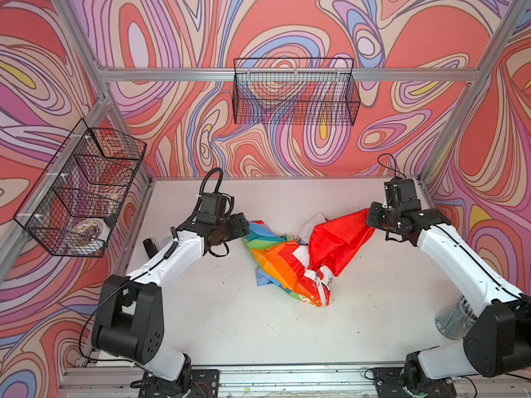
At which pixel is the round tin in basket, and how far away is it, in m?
(91, 233), 0.717 m
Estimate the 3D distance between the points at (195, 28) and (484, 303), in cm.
94.2
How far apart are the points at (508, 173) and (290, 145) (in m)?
0.695
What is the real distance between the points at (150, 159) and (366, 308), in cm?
98.0
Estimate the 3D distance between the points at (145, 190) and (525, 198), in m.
1.304
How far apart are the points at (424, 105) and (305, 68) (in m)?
0.450
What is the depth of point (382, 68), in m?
0.921
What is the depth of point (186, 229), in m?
0.635
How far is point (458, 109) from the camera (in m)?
0.997
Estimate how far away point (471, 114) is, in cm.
97.4
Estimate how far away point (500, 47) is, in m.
0.830
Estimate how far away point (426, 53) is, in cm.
88.9
